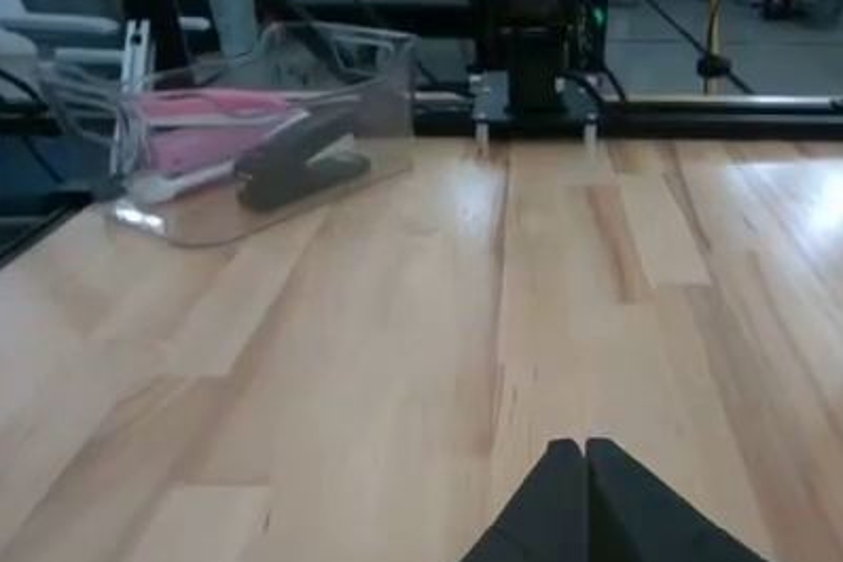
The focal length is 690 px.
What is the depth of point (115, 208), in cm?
52.8
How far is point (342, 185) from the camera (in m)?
0.577
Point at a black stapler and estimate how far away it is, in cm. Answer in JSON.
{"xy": [280, 177], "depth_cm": 53.7}
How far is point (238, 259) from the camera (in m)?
0.464
